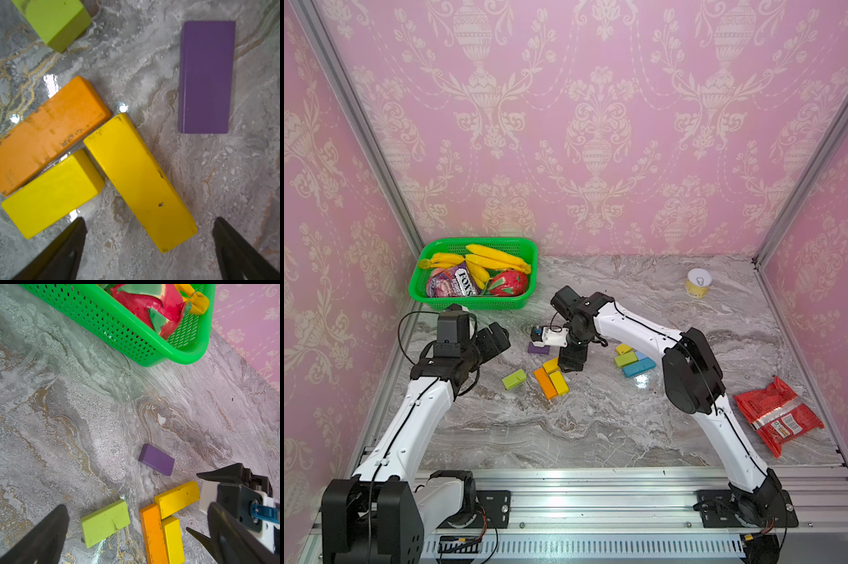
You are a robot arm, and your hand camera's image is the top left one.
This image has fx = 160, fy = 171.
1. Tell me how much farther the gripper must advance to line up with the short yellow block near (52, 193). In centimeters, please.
1.3 centimeters
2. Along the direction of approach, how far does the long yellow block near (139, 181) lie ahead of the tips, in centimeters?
1.7 centimeters
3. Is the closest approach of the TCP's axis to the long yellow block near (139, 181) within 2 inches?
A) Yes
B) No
A
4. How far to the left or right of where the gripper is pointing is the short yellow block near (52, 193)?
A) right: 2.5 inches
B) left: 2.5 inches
B
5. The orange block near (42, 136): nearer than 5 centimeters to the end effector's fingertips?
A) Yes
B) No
B
